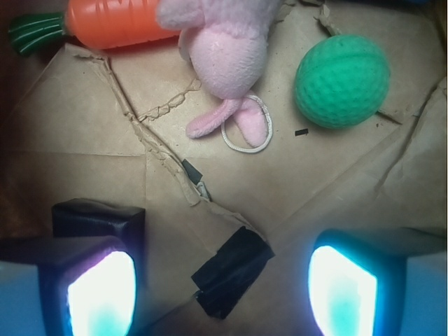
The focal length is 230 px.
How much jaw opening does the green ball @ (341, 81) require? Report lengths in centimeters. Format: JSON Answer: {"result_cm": 3.8}
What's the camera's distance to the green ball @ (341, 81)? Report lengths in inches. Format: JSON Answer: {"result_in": 3.5}
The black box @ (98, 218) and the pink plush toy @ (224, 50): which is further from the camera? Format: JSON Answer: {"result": "black box"}
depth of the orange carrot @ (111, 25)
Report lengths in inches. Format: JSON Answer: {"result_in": 4.0}
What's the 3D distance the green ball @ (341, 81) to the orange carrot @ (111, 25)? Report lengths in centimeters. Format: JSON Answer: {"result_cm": 10.4}
